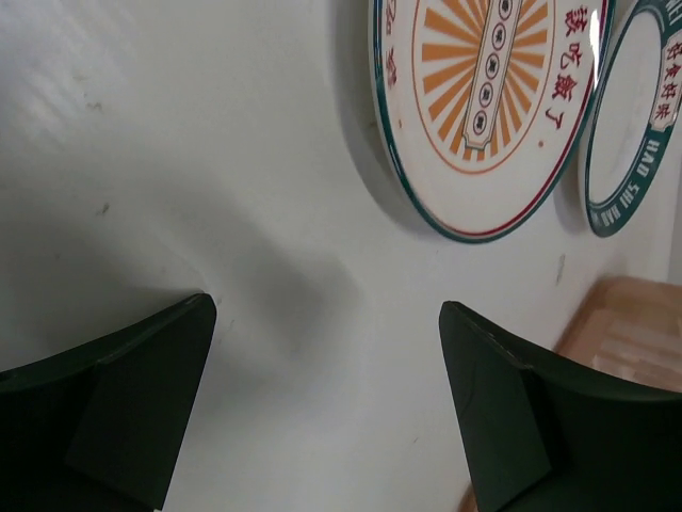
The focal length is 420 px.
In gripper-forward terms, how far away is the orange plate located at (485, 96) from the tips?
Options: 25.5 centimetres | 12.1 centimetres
12.1 centimetres
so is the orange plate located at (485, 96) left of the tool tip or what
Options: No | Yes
No
